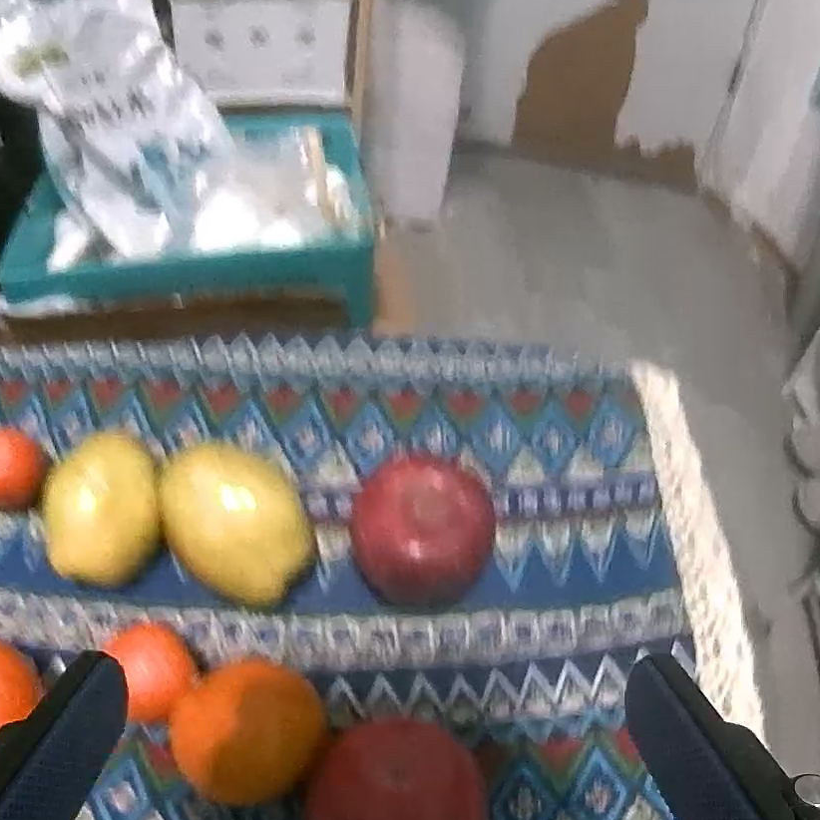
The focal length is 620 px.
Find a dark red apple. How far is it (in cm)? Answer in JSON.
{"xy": [424, 516], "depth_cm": 26.7}
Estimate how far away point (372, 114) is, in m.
0.953
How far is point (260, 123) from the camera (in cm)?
61.6
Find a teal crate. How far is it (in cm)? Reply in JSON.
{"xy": [335, 268], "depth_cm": 51.1}
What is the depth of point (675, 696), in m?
0.091
